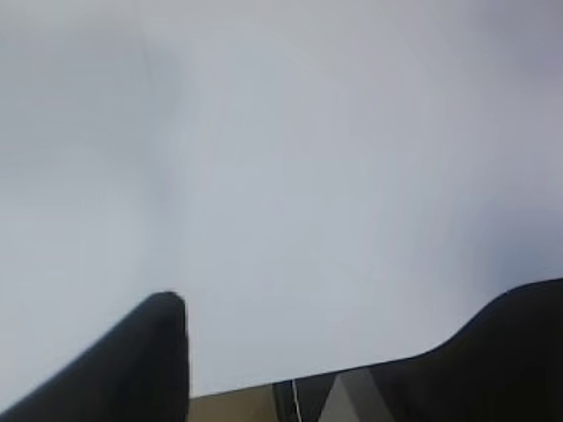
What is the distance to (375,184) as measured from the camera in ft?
1.170

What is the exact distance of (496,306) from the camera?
1.196ft

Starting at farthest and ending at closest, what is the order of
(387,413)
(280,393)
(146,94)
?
(280,393)
(387,413)
(146,94)

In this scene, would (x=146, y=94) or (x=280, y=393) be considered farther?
(x=280, y=393)

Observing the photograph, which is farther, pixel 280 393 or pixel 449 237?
pixel 280 393

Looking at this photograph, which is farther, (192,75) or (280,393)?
(280,393)

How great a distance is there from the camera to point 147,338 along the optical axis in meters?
0.105

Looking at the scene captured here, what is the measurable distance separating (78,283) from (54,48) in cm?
10.6

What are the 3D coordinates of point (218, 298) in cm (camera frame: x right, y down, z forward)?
(-2.9, 4.0, 35.8)

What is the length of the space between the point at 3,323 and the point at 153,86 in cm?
12.3

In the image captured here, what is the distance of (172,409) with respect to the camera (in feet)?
0.378

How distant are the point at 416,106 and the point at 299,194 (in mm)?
71

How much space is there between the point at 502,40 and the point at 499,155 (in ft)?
0.184

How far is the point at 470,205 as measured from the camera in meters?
0.359

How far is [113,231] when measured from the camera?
0.354m

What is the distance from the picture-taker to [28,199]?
13.85 inches

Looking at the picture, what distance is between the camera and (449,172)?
357 millimetres

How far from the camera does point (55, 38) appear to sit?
1.138 feet

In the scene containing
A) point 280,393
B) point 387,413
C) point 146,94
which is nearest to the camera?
point 146,94

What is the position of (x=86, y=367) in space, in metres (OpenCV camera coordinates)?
(-0.024, 0.019, 0.098)

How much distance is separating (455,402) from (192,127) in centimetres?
47.3

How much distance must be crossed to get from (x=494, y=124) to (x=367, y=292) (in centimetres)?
10.2

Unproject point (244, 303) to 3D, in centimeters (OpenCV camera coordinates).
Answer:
(-1.7, 4.3, 35.8)
